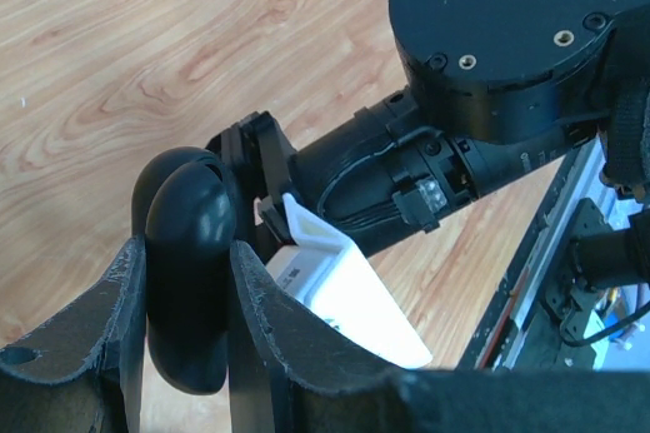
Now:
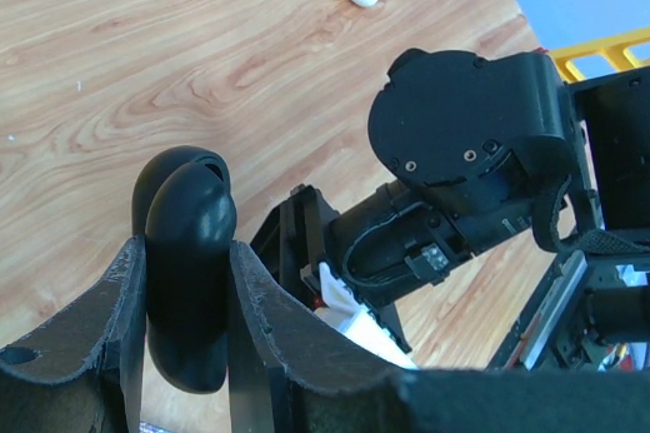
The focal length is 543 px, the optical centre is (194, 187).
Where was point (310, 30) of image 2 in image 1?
[261, 12]
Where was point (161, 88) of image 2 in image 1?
[110, 92]
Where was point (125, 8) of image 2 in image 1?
[64, 15]
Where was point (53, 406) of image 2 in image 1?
on the gripper
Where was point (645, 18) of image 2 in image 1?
out of view
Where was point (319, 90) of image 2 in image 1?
[276, 73]
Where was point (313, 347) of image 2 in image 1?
on the gripper
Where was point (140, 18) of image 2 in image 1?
[81, 23]
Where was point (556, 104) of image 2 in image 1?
moved
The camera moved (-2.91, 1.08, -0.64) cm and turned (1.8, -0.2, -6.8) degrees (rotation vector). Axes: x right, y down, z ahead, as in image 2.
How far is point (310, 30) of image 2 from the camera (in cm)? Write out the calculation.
Same point in image 1: (261, 12)
Lens distortion: small
Without the rotation = (261, 12) rotated by (-1.8, 0.2, 6.8) degrees = (281, 40)
Parallax in x = 281 - 310 = -29 px
Pixels from centre = 281 - 194 = 87 px
Depth = (focal length * move right - pixels from centre * move ahead) / parallax = (543 * (-2.91) - 87 * (-0.64)) / (-29) = (-1580.13 - (-55.68)) / (-29) = -1524.45 / (-29) = 52.6 cm
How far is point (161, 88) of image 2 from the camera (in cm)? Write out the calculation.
Same point in image 1: (110, 92)
Lens distortion: small
Without the rotation = (110, 92) rotated by (-1.8, 0.2, 6.8) degrees = (123, 100)
Parallax in x = 123 - 161 = -38 px
Pixels from centre = 123 - 194 = -71 px
Depth = (focal length * move right - pixels from centre * move ahead) / parallax = (543 * (-2.91) - (-71) * (-0.64)) / (-38) = (-1580.13 - 45.44) / (-38) = -1625.57 / (-38) = 42.8 cm
